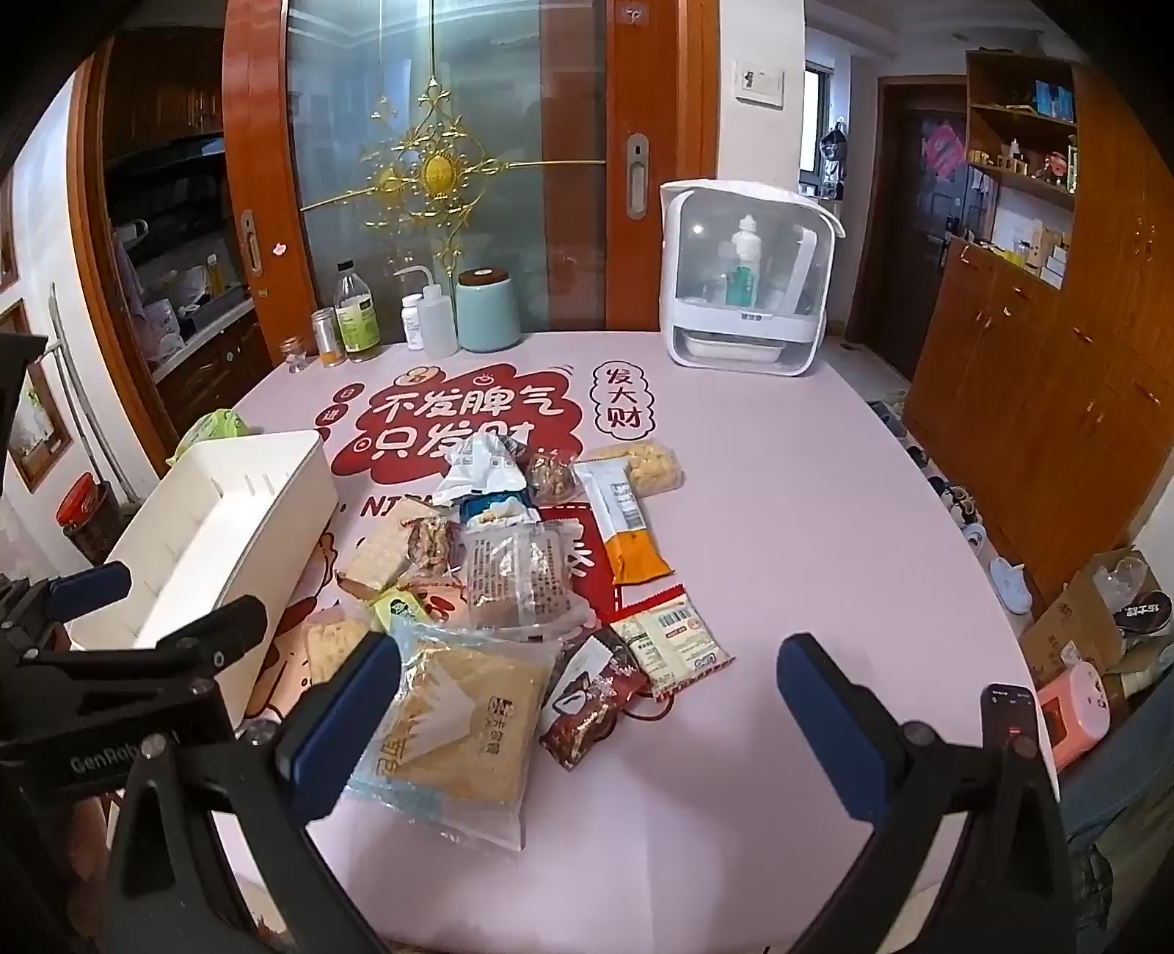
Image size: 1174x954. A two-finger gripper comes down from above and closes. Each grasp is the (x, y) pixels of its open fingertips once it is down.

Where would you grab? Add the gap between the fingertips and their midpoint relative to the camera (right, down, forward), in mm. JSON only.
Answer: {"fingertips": [[564, 495], [644, 505]], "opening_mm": 79, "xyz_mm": [14, -5, 431]}

